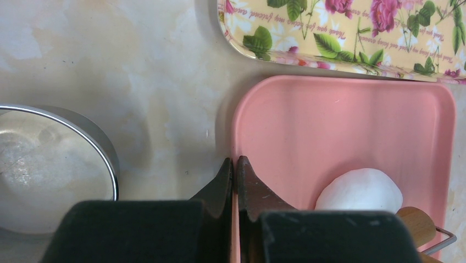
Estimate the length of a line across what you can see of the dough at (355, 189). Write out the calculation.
Actual size ≈ 5.8 cm
Opposite edges: (325, 188), (400, 191)
Size in the image = √((400 - 325)² + (191 - 188)²) = 75 px
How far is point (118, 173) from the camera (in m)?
0.13
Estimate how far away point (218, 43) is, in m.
0.14
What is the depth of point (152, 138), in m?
0.13
